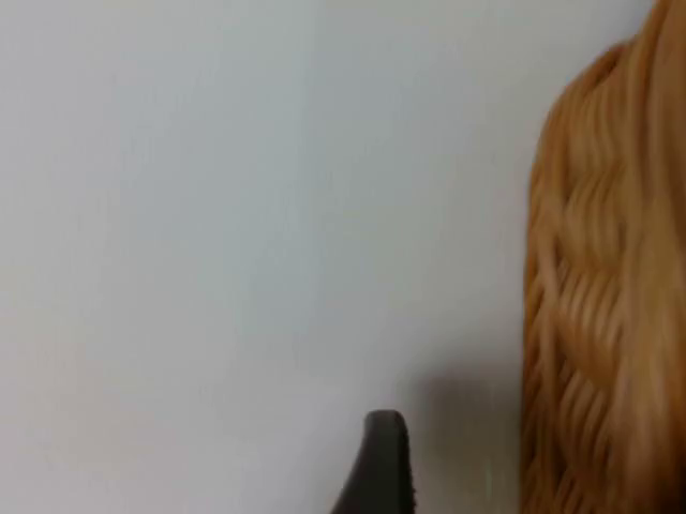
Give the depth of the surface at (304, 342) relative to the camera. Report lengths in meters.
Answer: 0.158m
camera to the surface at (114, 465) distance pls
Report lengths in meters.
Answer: 0.143m
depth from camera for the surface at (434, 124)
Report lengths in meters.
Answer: 0.164m
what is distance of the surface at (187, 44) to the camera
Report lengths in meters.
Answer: 0.140m
